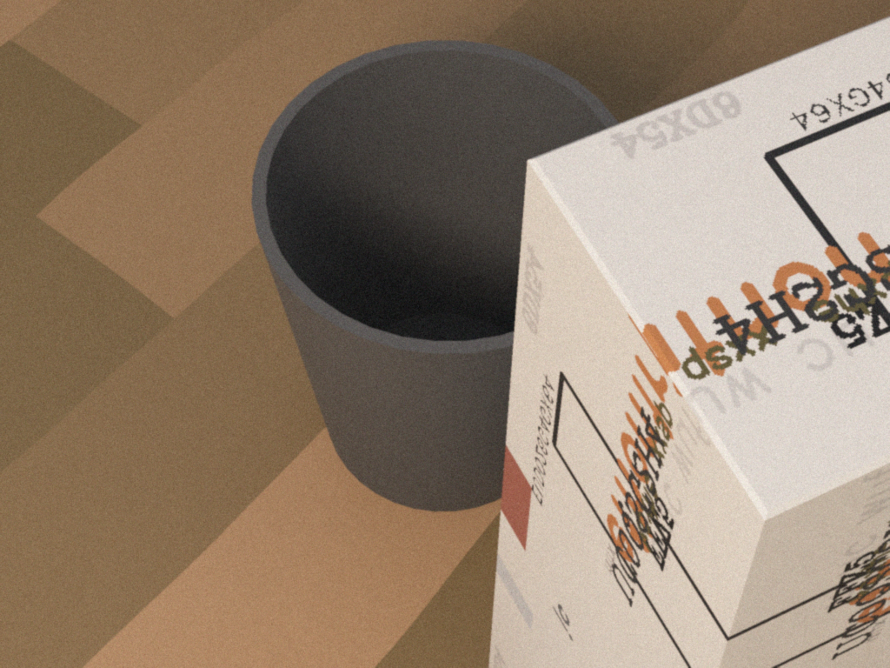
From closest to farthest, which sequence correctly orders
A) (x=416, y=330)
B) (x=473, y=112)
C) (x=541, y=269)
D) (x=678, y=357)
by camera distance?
(x=678, y=357) → (x=541, y=269) → (x=473, y=112) → (x=416, y=330)

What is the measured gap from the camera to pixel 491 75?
45.1cm

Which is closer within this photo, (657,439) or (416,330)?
(657,439)

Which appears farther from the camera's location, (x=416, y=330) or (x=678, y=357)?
(x=416, y=330)

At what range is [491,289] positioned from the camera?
50.3 centimetres

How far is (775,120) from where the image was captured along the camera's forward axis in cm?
30.5

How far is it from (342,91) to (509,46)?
5.15 inches

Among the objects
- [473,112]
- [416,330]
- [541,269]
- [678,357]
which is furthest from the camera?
[416,330]

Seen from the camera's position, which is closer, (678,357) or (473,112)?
(678,357)

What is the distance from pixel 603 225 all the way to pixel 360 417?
6.42 inches

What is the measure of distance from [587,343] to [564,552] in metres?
0.07

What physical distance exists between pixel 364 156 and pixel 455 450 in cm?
7.1

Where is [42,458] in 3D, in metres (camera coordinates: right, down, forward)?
(-0.098, 0.030, 0.494)

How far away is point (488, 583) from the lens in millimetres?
477

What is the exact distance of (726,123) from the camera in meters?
0.30

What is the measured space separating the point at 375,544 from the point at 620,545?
0.515 ft

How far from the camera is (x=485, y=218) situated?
0.48m

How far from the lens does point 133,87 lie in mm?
558

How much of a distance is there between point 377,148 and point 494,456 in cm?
7.5

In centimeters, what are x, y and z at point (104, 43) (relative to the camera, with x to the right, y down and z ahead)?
(-9.5, -8.1, 56.6)

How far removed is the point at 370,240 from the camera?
485 millimetres

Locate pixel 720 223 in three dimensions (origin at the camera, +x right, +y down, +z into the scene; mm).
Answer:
(40, -16, 295)

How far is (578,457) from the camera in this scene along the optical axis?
0.34 m
